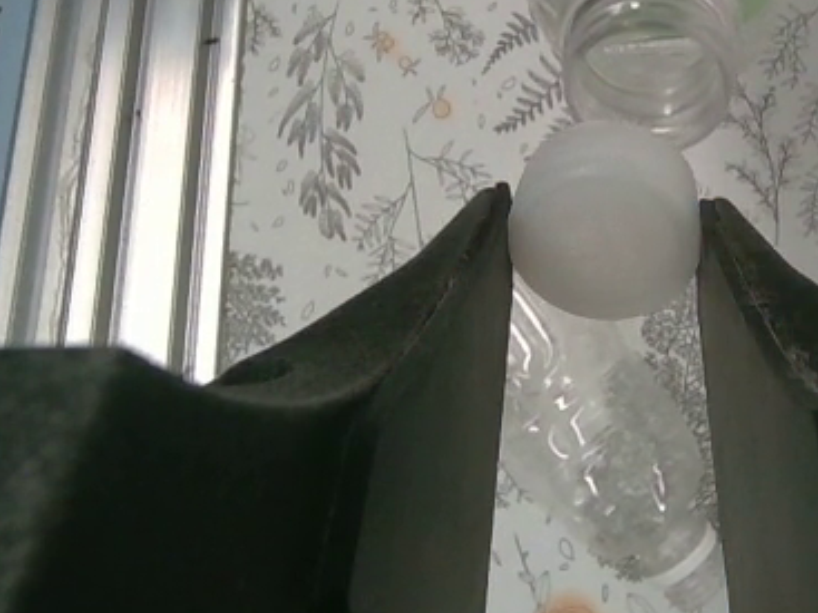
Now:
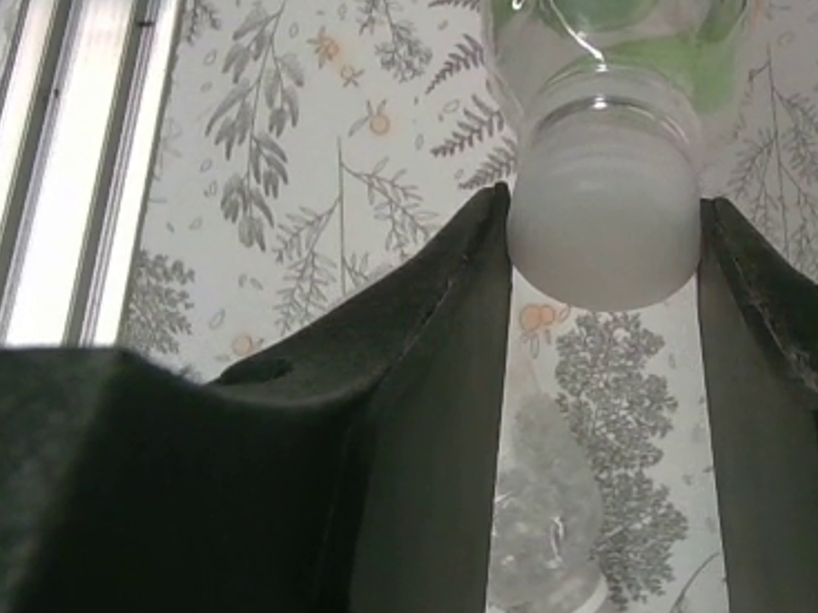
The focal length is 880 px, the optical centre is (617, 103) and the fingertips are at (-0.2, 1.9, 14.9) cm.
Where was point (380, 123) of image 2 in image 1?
[441, 108]
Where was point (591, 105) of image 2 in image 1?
out of view
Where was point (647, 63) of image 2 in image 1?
out of view
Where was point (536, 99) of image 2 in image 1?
out of view
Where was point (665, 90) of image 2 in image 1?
out of view
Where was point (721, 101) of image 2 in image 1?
out of view
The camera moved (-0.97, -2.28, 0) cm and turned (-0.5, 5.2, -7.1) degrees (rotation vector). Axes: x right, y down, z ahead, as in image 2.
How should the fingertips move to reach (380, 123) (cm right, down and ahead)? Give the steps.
Match in image 1: (441, 108)
Lens distortion: small
Without the rotation = (441, 108) rotated by (0.5, -5.2, 7.1) degrees = (358, 73)
Parallax in y = 73 - 123 = -50 px
Pixels from centre = 73 - 103 = -30 px
Depth = (focal length * move down - pixels from centre * move ahead) / parallax = (880 * (-2.28) - (-30) * 0) / (-50) = (-2006.4 - 0) / (-50) = -2006.4 / (-50) = 40.1 cm
Right of the camera = (x - centre x) * depth / focal length = (380 - 617) * 40.1 / 880 = -10.8 cm
Down from the camera = (y - centre y) * depth / focal length = (123 - 103) * 40.1 / 880 = 0.9 cm
Offset = (right, down, depth) - fingertips = (-10.8, 0.9, 40.1) - (-0.2, 1.9, 14.9) = (-10.6, -1.0, 25.2) cm
If I closed now, would that point be between the fingertips? no
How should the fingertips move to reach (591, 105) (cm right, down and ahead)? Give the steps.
Match in image 1: out of view, so can't triangulate
Depth by eye ≈ 14.8 cm
Right of the camera = (x - centre x) * depth / focal length = (591 - 617) * 14.8 / 880 = -0.4 cm
Down from the camera = (y - centre y) * depth / focal length = (105 - 103) * 14.8 / 880 = 0.0 cm
Offset = (right, down, depth) - fingertips = (-0.4, 0.0, 14.8) - (-0.2, 1.9, 14.9) = (-0.2, -1.9, -0.1) cm
If I closed now, would that point be between the fingertips? maybe
